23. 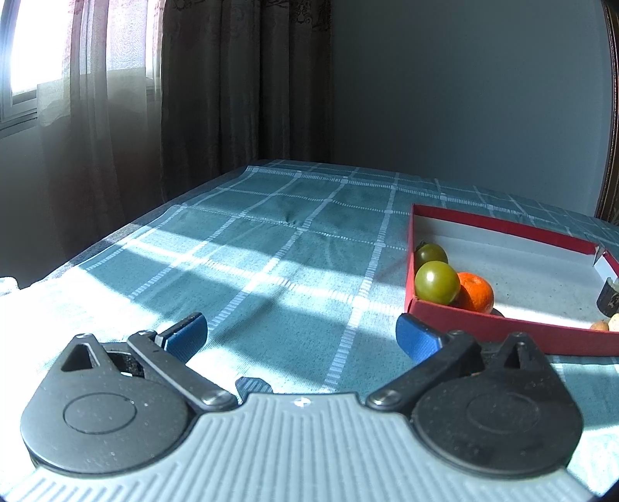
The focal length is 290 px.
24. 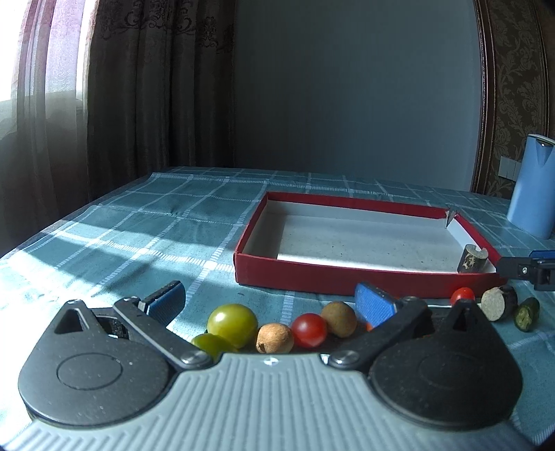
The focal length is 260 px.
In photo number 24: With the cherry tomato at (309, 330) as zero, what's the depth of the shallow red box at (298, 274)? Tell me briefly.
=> Roughly 55 mm farther from the camera.
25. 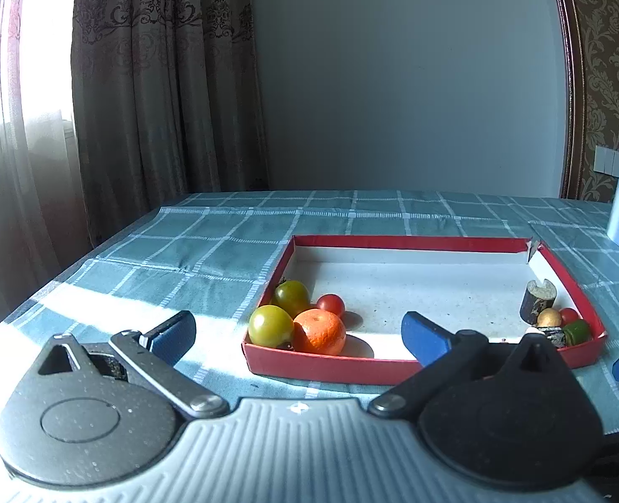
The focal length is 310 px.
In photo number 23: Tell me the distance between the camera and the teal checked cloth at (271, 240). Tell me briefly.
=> 310 mm, roughly.
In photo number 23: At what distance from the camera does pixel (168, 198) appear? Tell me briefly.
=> Approximately 697 mm.
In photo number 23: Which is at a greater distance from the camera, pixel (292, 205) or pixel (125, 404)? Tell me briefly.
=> Probably pixel (292, 205).
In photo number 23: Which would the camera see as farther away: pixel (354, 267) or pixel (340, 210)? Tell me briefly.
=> Pixel (340, 210).
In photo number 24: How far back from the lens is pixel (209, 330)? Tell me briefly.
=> 162 mm, roughly.
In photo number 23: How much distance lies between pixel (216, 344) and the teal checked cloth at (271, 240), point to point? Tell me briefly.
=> About 152 mm.
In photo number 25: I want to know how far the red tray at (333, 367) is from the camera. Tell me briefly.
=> 206 mm, roughly.
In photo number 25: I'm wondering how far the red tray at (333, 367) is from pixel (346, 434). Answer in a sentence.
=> My estimate is 159 mm.
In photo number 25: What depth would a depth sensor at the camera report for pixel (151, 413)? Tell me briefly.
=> 54 mm from the camera.
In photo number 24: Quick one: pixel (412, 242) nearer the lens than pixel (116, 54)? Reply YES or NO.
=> YES.
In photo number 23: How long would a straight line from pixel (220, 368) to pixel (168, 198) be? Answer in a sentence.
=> That's roughly 649 mm.
